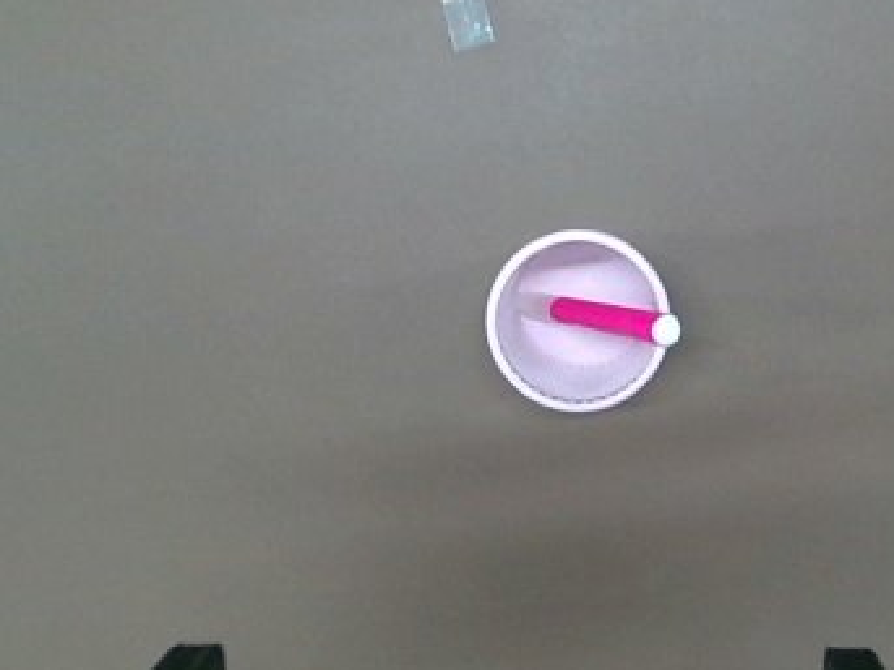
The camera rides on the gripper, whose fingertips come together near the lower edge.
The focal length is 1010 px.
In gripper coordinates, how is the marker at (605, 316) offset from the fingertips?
right: 0.017 m, then up: 0.013 m, then forward: 0.365 m

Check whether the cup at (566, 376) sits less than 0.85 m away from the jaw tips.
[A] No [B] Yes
B

